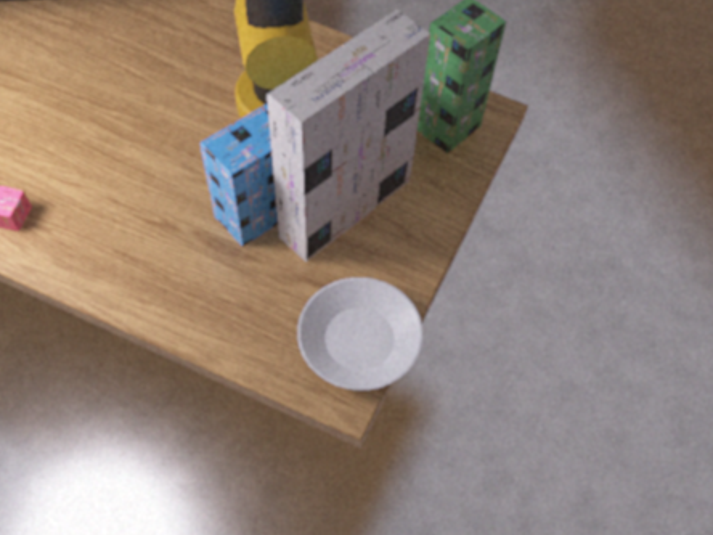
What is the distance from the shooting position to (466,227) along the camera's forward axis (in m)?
1.15

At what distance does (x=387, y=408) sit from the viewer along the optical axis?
166.5 centimetres

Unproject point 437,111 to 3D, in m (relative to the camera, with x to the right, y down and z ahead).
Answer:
(0.115, -0.221, 1.169)

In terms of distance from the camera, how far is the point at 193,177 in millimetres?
1179

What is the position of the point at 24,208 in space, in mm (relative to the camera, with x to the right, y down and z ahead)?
(-440, -79, 1125)

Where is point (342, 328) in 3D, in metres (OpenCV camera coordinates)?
(-0.017, 0.078, 1.060)

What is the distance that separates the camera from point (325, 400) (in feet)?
3.32

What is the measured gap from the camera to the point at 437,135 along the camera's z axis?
1206mm

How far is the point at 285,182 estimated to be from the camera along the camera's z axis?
100.2 centimetres

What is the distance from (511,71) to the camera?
2.16m

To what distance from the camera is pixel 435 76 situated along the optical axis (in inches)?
44.15

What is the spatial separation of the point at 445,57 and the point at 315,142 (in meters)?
0.27

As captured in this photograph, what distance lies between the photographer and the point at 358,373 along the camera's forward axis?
1.02 metres
